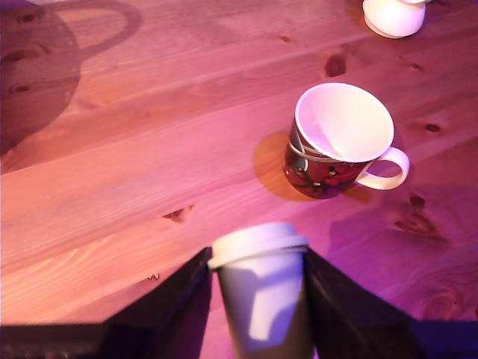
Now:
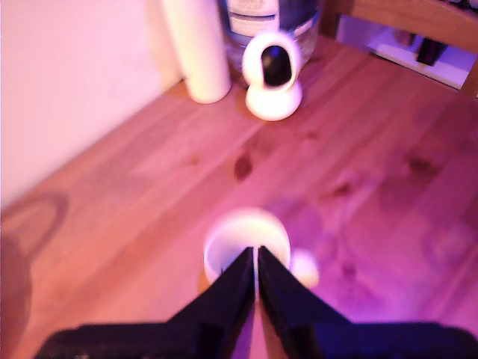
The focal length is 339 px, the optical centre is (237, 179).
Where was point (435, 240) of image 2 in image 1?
out of view
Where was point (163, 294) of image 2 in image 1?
[218, 143]
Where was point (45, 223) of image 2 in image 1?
[110, 28]
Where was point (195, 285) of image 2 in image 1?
[253, 148]
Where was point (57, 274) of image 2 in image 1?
[111, 79]
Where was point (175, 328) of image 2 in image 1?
on the gripper
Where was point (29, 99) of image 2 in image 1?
out of view
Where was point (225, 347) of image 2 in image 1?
on the gripper
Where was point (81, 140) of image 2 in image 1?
out of view
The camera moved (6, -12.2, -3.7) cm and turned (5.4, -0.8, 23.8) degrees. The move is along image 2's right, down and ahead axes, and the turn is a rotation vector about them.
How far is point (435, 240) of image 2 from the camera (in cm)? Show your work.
In image 1: out of view, so can't triangulate
Estimated depth: about 38.0 cm
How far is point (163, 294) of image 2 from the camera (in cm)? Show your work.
In image 1: (218, 143)
Lens distortion: small
Corrected for the turn = (218, 143) rotated by (-5.4, 0.8, -23.8) degrees = (216, 184)
Shift in y = 184 - 294 = -110 px
Pixels from centre = 184 - 179 = 5 px
Depth = (focal length * move down - pixels from centre * move ahead) / shift = (339 * (-12.2) - 5 * (-3.7)) / (-110) = (-4135.8 - (-18.5)) / (-110) = -4117.3 / (-110) = 37.4 cm
